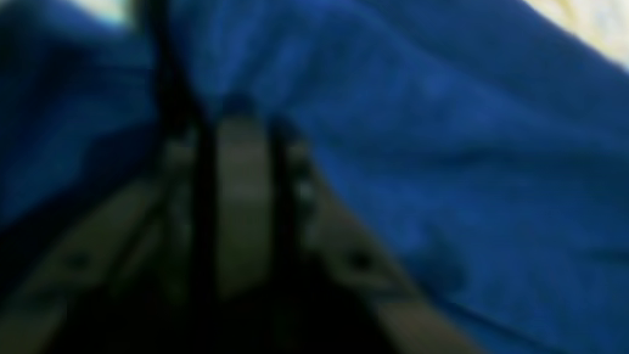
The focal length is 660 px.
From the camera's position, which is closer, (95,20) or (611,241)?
(95,20)

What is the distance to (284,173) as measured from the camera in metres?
0.105

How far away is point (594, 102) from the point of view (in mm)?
170

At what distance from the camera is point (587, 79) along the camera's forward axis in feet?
0.553

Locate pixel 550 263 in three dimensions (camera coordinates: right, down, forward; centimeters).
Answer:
(5.9, 2.2, 17.7)

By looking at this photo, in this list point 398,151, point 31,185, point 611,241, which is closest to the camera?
point 31,185

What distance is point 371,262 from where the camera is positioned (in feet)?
0.283

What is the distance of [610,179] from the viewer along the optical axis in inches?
6.99

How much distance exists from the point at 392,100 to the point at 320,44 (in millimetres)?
21

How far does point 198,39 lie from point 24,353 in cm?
7.0

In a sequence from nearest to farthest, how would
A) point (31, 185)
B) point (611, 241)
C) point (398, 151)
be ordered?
point (31, 185) < point (398, 151) < point (611, 241)

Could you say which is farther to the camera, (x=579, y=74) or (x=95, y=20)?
(x=579, y=74)

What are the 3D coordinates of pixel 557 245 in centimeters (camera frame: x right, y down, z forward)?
(6.1, 1.8, 17.7)

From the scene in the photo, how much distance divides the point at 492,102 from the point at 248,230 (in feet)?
0.270

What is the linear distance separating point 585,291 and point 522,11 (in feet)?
0.254

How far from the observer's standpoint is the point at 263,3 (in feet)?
0.414

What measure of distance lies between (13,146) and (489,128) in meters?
0.103

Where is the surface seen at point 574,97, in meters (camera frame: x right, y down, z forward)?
(0.061, -0.019, 0.168)

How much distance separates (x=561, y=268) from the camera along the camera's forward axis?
17.9 cm

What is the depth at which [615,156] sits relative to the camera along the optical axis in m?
0.176

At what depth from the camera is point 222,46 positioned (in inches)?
4.86
